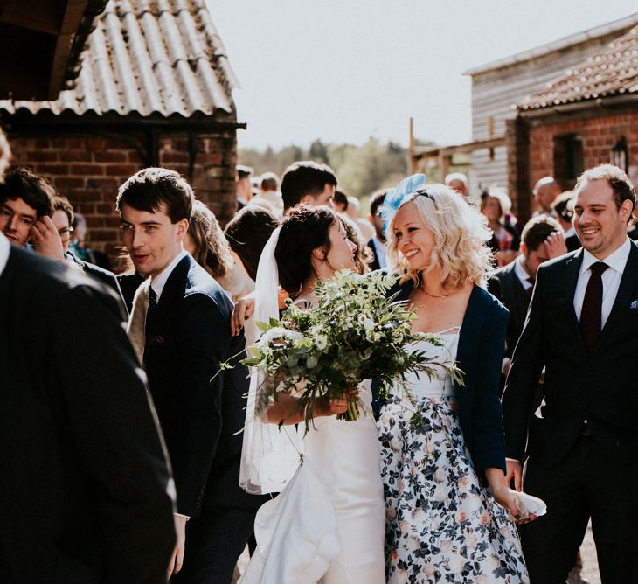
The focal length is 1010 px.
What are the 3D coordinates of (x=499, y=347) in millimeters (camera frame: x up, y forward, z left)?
(-241, 4371, -782)

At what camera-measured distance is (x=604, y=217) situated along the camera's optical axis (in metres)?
5.16

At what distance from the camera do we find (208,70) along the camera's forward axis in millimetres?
11164

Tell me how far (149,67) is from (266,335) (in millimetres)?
7735

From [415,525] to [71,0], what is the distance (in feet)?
11.5

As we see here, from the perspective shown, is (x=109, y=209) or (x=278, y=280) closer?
(x=278, y=280)

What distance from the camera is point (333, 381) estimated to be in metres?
3.86

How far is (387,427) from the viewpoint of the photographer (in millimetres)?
4348

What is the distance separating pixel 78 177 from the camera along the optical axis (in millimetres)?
10492

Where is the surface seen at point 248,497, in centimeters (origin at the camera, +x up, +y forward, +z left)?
(-87, 427, 30)

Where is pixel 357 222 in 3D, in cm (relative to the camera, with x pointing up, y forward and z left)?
(78, 1131, -44)

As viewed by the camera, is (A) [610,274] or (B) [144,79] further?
(B) [144,79]

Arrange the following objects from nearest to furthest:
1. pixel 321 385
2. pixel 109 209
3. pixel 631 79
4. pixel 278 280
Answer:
1. pixel 321 385
2. pixel 278 280
3. pixel 109 209
4. pixel 631 79

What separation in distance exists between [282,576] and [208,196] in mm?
6901

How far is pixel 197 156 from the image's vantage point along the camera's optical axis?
10.6 meters

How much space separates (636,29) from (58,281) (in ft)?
67.5

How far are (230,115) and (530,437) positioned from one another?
6.12 meters

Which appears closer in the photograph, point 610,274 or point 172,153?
point 610,274

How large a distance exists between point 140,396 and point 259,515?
2.23m

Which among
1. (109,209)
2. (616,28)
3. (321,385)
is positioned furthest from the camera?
(616,28)

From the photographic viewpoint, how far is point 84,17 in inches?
253

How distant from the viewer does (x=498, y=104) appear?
33.1m

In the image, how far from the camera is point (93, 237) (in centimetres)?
1049
